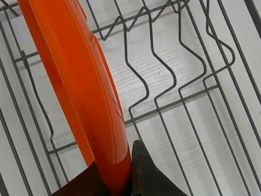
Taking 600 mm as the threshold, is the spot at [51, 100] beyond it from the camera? No.
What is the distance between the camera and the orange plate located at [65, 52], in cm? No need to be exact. 8 cm.
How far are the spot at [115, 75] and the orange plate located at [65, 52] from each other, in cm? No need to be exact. 27 cm.
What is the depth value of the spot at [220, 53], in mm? 361 mm.
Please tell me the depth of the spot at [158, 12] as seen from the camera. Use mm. 365 mm.
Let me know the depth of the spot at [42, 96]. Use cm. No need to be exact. 35 cm.
